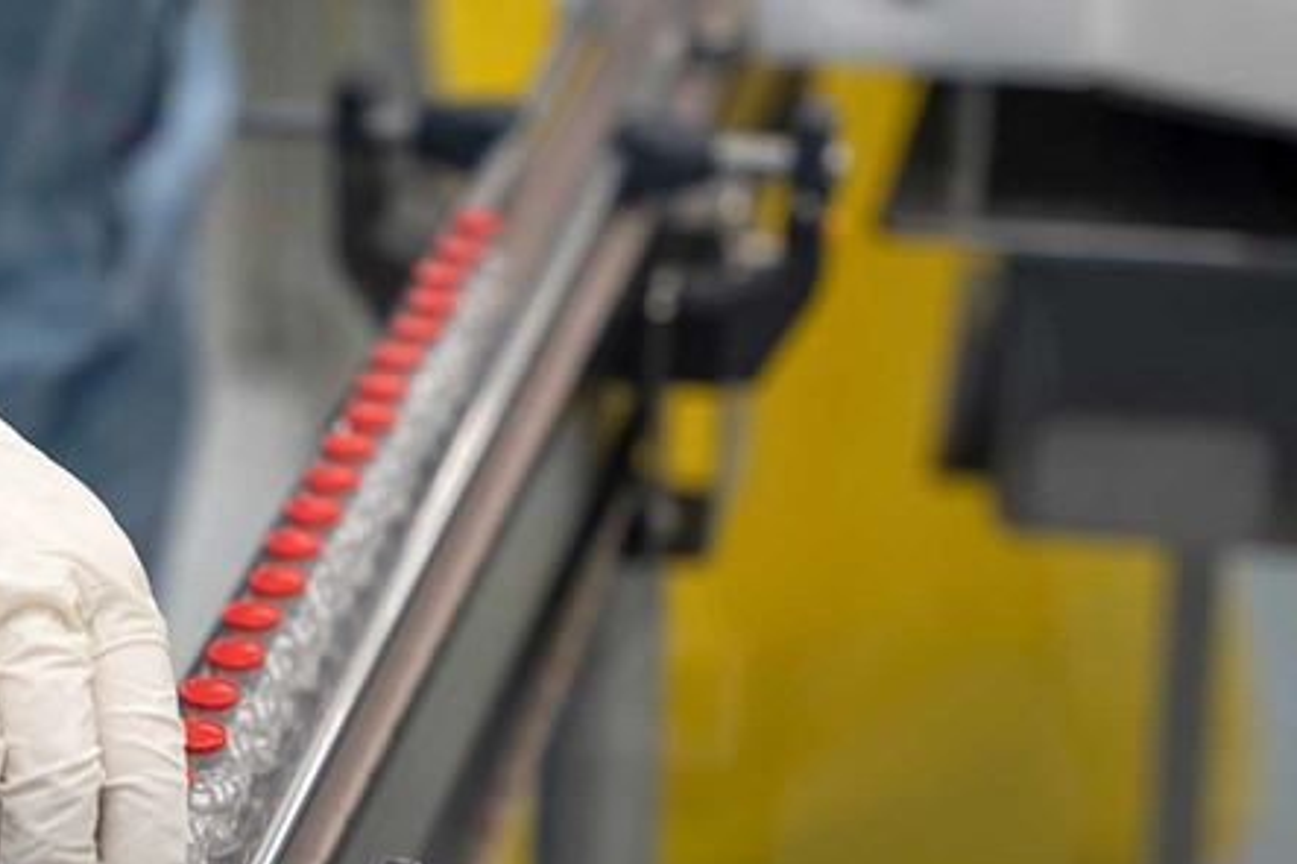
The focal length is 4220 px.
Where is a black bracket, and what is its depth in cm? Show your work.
Location: (718, 279)
Edges: (648, 549), (794, 103)
Apparent size = √((794 - 648)² + (549 - 103)²) = 469 px
Real size ≈ 18.2 cm
Depth = focal length × real size / apparent size = 4220 × 18.2 / 469 = 163.8 cm
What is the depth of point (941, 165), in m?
1.94
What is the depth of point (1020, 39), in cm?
183.0
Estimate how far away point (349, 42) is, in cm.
223.1
